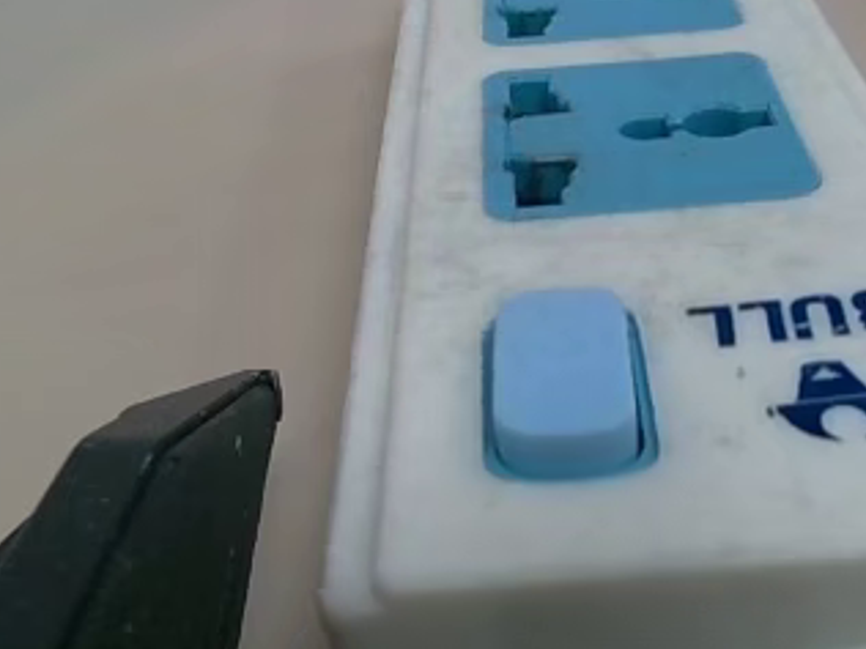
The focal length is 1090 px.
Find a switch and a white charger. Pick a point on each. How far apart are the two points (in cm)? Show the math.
Switch: pixel (565, 395), depth ≈ 7.4 cm
White charger: pixel (724, 491), depth ≈ 7.1 cm
Offset across the image ≈ 1.2 cm
Depth offset = 7.4 - 7.1 = 0.3 cm
Distance = √(offset across the image² + depth offset²) = √(1.2² + 0.3²) = 1.2 cm
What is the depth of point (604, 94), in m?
0.116
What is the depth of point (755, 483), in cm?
7.2
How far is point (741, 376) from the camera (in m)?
0.079
